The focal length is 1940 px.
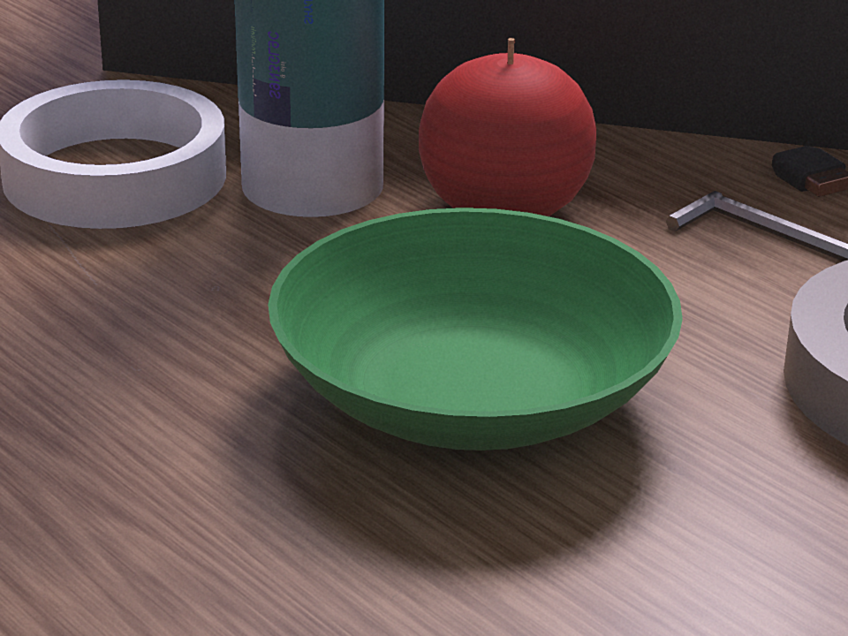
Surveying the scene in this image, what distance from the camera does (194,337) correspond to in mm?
715

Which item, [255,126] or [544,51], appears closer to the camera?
[255,126]

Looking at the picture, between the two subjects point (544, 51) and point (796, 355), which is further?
point (544, 51)

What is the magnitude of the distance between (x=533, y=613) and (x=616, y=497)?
6.7 cm

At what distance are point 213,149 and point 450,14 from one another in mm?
137

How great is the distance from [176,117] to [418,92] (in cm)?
11.7

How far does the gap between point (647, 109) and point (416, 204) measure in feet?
0.425

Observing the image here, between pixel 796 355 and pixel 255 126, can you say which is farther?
pixel 255 126

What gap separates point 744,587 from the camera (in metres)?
0.593

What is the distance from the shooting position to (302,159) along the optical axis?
0.785 meters

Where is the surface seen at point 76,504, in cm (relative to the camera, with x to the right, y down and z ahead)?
(-11.2, 6.0, 62.5)

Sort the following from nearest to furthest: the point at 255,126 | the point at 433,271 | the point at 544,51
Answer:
the point at 433,271 < the point at 255,126 < the point at 544,51

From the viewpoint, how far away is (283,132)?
78.1 centimetres

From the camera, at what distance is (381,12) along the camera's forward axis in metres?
0.777

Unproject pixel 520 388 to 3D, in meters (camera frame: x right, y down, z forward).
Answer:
(0.034, 0.025, 0.681)

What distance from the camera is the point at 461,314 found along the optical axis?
2.358 feet

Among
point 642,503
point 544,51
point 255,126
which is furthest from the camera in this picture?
point 544,51

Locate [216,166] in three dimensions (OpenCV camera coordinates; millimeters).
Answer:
(-86, -63, 810)

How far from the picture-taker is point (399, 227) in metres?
0.721

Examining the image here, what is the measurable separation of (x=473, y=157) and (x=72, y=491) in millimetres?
218

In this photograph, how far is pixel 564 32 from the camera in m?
0.863

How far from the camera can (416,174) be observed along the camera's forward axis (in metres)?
0.834

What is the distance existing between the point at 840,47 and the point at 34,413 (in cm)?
38.6
